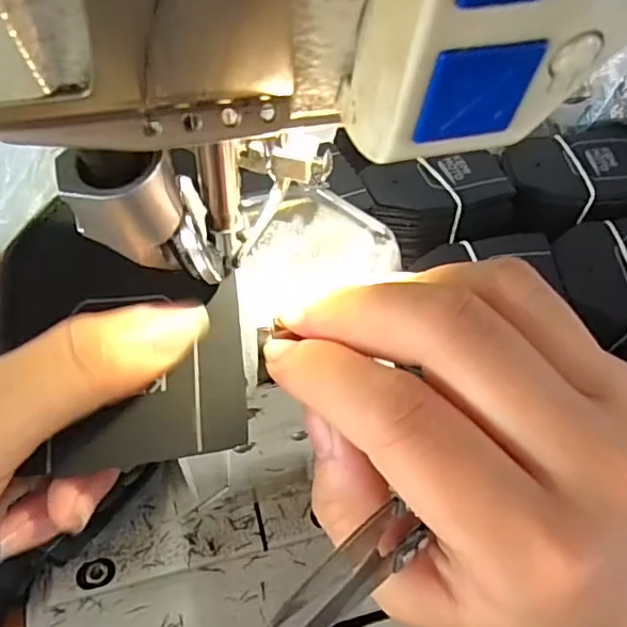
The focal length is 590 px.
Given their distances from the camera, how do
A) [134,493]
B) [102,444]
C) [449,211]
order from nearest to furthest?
[102,444] < [134,493] < [449,211]

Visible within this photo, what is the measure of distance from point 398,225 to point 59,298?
0.209 m

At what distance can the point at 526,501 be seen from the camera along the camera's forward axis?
0.366ft

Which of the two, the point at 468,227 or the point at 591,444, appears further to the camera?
the point at 468,227

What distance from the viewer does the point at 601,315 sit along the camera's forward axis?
0.296m

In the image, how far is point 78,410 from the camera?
12.5 cm

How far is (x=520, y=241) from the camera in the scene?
30.1cm

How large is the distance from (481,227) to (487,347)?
230mm

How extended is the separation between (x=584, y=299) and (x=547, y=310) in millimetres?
200

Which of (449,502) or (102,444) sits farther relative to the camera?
(102,444)

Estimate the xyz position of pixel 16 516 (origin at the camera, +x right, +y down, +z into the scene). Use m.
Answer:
(-0.070, 0.048, 0.139)

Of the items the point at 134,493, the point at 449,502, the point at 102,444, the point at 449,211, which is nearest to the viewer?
the point at 449,502

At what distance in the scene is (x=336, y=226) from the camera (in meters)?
0.171

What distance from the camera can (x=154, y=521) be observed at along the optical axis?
0.286 metres

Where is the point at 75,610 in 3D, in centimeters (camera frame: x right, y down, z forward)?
(-11.0, 13.7, 27.3)

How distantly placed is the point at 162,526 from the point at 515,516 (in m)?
0.217

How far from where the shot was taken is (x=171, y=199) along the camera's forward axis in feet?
0.425

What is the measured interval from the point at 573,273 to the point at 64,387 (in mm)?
264

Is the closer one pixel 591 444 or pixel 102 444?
pixel 591 444

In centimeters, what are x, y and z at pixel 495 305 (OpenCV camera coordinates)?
(3.8, -0.2, 12.2)

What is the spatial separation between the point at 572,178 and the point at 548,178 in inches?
0.49

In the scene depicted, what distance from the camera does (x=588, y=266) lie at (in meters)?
0.309

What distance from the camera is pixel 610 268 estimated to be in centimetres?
30.7
